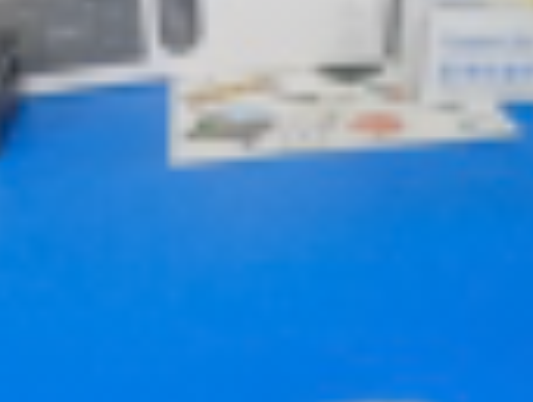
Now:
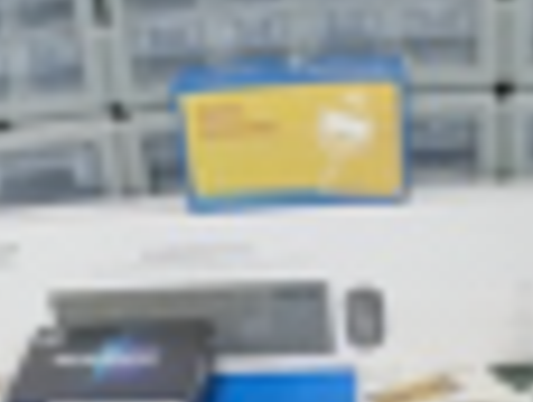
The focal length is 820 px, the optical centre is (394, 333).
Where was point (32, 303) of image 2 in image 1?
out of view
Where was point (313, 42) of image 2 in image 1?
out of view
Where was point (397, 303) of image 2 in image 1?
out of view
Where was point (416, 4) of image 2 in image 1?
out of view
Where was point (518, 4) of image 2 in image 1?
out of view
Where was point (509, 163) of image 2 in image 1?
out of view
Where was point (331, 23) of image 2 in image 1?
out of view
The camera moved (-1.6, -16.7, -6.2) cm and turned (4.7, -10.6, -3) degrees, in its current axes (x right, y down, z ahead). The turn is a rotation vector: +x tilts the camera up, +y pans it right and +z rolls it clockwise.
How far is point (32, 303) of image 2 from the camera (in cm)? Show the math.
In image 1: out of view, so can't triangulate
Depth by eye ≈ 60.7 cm
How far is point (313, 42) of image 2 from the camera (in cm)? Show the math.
In image 1: out of view, so can't triangulate
Depth by eye ≈ 56.7 cm
